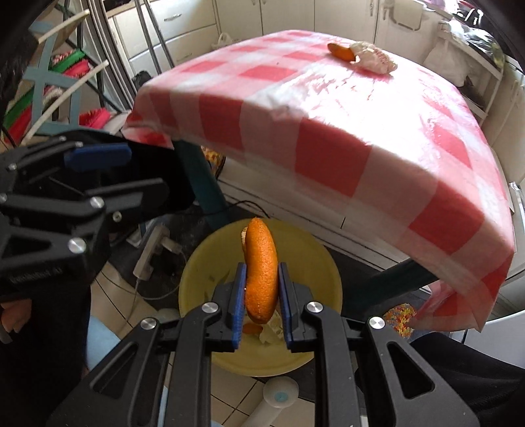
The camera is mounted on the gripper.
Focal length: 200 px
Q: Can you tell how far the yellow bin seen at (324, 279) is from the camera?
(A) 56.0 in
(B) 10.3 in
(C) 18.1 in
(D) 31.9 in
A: B
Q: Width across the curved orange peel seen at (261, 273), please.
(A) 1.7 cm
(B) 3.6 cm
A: A
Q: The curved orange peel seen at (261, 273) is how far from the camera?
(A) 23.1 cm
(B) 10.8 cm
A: B
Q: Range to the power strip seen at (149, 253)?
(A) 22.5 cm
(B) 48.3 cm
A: B
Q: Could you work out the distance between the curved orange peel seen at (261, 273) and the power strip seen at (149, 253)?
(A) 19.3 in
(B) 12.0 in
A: A
